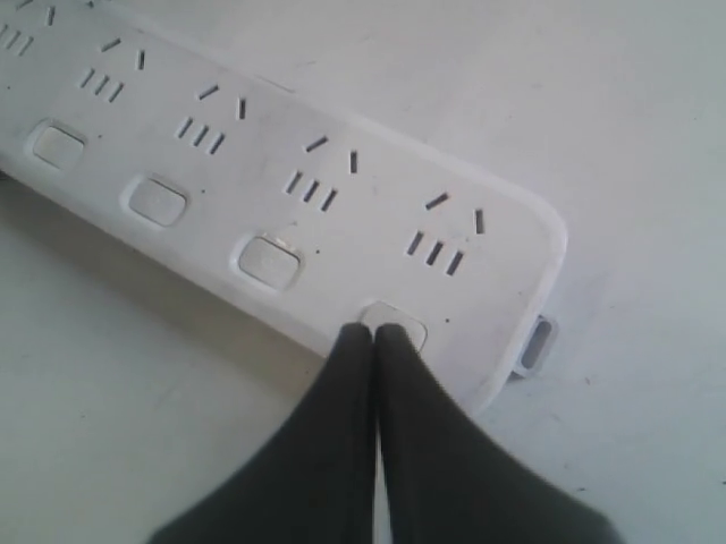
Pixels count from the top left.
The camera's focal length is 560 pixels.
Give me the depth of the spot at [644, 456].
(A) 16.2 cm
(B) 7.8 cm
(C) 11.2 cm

(A) 16.2 cm

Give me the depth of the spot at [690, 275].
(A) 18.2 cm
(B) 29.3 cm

(A) 18.2 cm

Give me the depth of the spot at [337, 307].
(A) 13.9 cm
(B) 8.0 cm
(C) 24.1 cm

(A) 13.9 cm

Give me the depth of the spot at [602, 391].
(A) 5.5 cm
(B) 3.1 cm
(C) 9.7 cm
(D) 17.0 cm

(D) 17.0 cm

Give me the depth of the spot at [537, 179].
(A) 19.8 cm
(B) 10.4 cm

(A) 19.8 cm

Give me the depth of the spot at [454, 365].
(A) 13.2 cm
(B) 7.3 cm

(A) 13.2 cm

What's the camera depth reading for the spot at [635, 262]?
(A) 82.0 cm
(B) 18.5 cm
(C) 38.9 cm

(B) 18.5 cm

